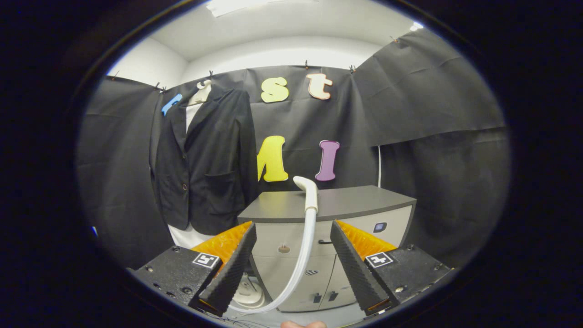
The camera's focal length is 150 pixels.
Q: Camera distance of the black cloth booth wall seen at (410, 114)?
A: about 0.505 m
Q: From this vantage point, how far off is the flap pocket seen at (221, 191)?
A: about 0.410 m
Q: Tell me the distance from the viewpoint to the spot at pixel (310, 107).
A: about 0.896 m
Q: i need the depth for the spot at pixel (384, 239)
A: about 0.342 m
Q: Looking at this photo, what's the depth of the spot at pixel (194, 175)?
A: about 0.402 m
